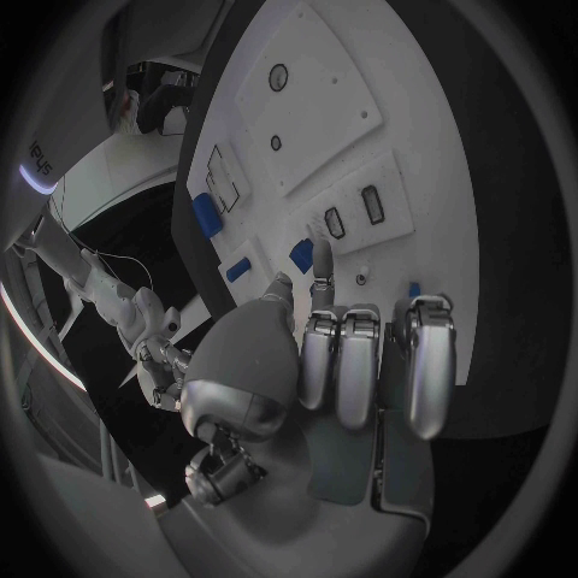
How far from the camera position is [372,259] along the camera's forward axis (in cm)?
13.7

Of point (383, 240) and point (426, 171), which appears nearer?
point (426, 171)

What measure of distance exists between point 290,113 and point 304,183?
5.4 centimetres

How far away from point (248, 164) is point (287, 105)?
0.08 meters

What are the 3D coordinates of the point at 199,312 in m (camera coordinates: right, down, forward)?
(-0.903, 0.171, 1.446)

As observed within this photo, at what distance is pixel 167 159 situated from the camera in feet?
3.92

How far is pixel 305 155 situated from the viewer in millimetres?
122

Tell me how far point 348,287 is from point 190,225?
410 millimetres

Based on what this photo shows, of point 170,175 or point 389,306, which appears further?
point 170,175

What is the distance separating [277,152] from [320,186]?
49mm

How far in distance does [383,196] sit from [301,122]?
0.08 metres

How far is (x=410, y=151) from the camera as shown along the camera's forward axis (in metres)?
0.08

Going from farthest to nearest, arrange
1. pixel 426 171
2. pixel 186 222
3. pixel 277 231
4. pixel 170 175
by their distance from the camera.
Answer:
pixel 170 175, pixel 186 222, pixel 277 231, pixel 426 171

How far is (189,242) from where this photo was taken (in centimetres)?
43.0

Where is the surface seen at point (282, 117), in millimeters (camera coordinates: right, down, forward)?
(-9, -122, 114)

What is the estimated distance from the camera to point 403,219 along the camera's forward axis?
0.325 ft

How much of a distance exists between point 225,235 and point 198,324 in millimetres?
1416

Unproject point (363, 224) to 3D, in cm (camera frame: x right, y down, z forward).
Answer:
(5.7, -4.3, 12.1)

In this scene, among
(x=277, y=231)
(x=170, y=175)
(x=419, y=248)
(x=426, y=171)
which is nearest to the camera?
(x=426, y=171)

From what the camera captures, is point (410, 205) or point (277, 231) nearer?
point (410, 205)

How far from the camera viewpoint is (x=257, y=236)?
221 mm

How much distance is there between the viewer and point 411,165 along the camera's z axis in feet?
0.28

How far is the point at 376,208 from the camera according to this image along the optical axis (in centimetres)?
10.9
